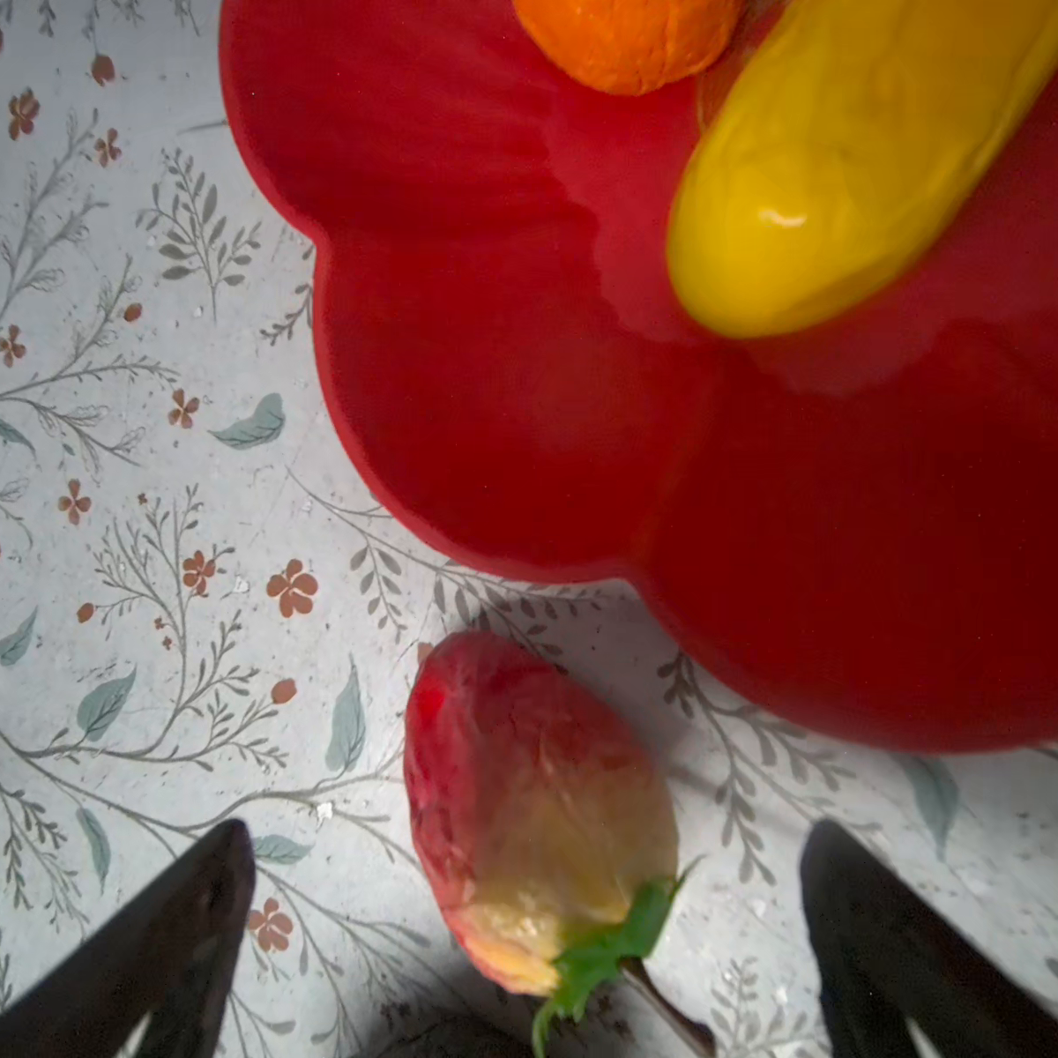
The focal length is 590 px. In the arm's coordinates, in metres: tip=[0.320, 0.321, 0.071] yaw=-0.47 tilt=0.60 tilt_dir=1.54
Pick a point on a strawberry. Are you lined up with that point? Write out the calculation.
Strawberry: at (545, 828)
Where the gripper would land if it went straight down: (556, 832)
Offset right in the image ≈ -0.003 m
Offset up in the image ≈ 0.001 m
Image right, in the arm's axes = (cos(yaw), sin(yaw)) = (cos(-0.47), sin(-0.47)) = (0.892, -0.453)
Image up, in the arm's axes = (-sin(yaw), cos(yaw)) = (0.453, 0.892)
Move = offset right * image right + offset up * image up = -0.003 * (0.892, -0.453) + 0.001 * (0.453, 0.892) = (-0.002, 0.002) m
Target = tip + move = (0.320, 0.321) + (-0.002, 0.002) = (0.318, 0.323) m
Length of the move = sqrt((-0.002)^2 + 0.002^2) = 0.003 m
Lined up (within 0.02 m)? 0.003 < 0.02, so yes
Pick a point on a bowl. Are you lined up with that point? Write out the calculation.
Bowl: at (950, 512)
Where the gripper would land if it went straight down: (556, 832)
Offset right in the image ≈ 0.069 m
Offset up in the image ≈ 0.054 m
Image right, in the arm's axes = (cos(yaw), sin(yaw)) = (cos(-0.47), sin(-0.47)) = (0.892, -0.453)
Image up, in the arm's axes = (-sin(yaw), cos(yaw)) = (0.453, 0.892)
Move = offset right * image right + offset up * image up = 0.069 * (0.892, -0.453) + 0.054 * (0.453, 0.892) = (0.086, 0.017) m
Target = tip + move = (0.320, 0.321) + (0.086, 0.017) = (0.406, 0.338) m
Length of the move = sqrt(0.086^2 + 0.017^2) = 0.088 m
Lined up (within 0.02 m)? 0.088 >= 0.02, so no
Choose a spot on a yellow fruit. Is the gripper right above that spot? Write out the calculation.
Yellow fruit: at (880, 100)
Where the gripper would land if it went straight down: (556, 832)
Offset right in the image ≈ 0.051 m
Offset up in the image ≈ 0.107 m
Image right, in the arm's axes = (cos(yaw), sin(yaw)) = (cos(-0.47), sin(-0.47)) = (0.892, -0.453)
Image up, in the arm's axes = (-sin(yaw), cos(yaw)) = (0.453, 0.892)
Move = offset right * image right + offset up * image up = 0.051 * (0.892, -0.453) + 0.107 * (0.453, 0.892) = (0.094, 0.072) m
Target = tip + move = (0.320, 0.321) + (0.094, 0.072) = (0.414, 0.393) m
Length of the move = sqrt(0.094^2 + 0.072^2) = 0.118 m
Lined up (within 0.02 m)? 0.118 >= 0.02, so no
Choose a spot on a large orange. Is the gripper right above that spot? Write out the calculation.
Large orange: at (627, 46)
Where the gripper would land if it went straight down: (556, 832)
Offset right in the image ≈ 0.011 m
Offset up in the image ≈ 0.146 m
Image right, in the arm's axes = (cos(yaw), sin(yaw)) = (cos(-0.47), sin(-0.47)) = (0.892, -0.453)
Image up, in the arm's axes = (-sin(yaw), cos(yaw)) = (0.453, 0.892)
Move = offset right * image right + offset up * image up = 0.011 * (0.892, -0.453) + 0.146 * (0.453, 0.892) = (0.076, 0.125) m
Target = tip + move = (0.320, 0.321) + (0.076, 0.125) = (0.396, 0.446) m
Length of the move = sqrt(0.076^2 + 0.125^2) = 0.146 m
Lined up (within 0.02 m)? 0.146 >= 0.02, so no
